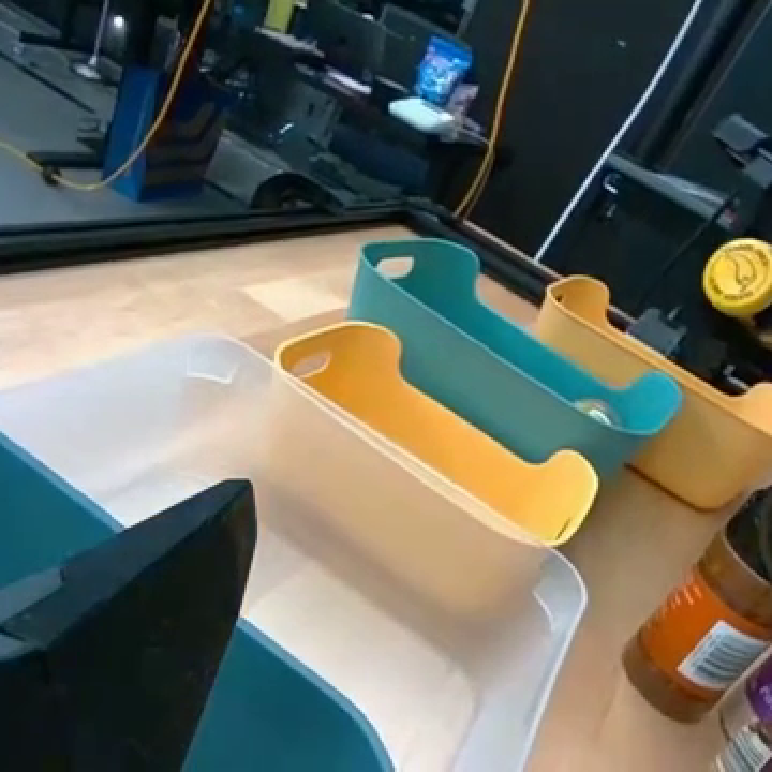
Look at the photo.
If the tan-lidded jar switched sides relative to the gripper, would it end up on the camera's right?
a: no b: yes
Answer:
a: no
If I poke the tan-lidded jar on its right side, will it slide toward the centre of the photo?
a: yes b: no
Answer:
a: yes
